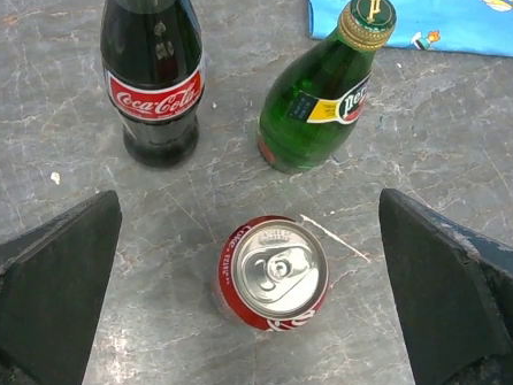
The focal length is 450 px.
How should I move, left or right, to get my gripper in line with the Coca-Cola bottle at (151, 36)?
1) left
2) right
1)
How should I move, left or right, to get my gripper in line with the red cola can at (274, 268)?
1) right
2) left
1)
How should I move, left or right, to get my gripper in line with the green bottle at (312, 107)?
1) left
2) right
2)
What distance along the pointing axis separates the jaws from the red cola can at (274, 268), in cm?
2.2cm
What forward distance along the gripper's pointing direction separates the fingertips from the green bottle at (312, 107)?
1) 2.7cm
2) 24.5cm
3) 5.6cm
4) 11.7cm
4)
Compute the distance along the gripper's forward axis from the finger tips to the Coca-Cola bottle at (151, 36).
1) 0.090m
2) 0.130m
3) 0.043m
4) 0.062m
1)
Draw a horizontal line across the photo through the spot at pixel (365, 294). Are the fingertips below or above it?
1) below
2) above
2)
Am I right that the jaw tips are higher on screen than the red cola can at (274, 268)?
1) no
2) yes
2)
